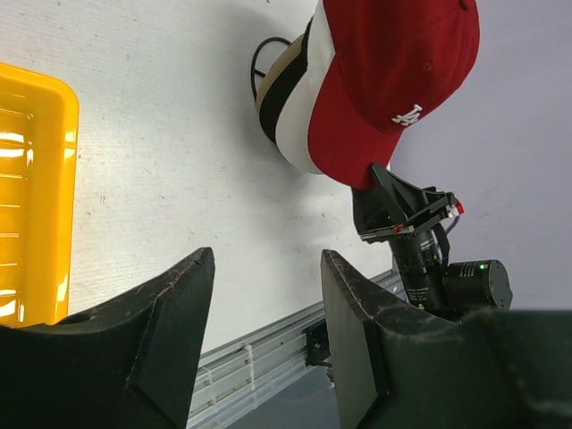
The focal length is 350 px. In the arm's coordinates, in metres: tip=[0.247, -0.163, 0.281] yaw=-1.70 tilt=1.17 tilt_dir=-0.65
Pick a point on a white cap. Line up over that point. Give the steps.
White cap: at (294, 125)
Spot straight below the gripper: (58, 242)
Error right in the picture: about 0.216 m
Error up in the picture: about 0.137 m
Picture right, in the arm's axes = (cos(yaw), sin(yaw)) = (cos(-1.70), sin(-1.70)) = (-0.129, -0.992)
Picture up, in the arm's axes = (-sin(yaw), cos(yaw)) = (0.992, -0.129)
Move = error right * picture right + error up * picture up = 0.216 * (-0.129, -0.992) + 0.137 * (0.992, -0.129) = (0.108, -0.232) m
Goal = tip + move = (0.247, -0.163) + (0.108, -0.232) = (0.355, -0.395) m
Distance to move = sqrt(0.108^2 + (-0.232)^2) = 0.256 m
Lined up to begin with (within 0.02 m)? 0.256 >= 0.02, so no
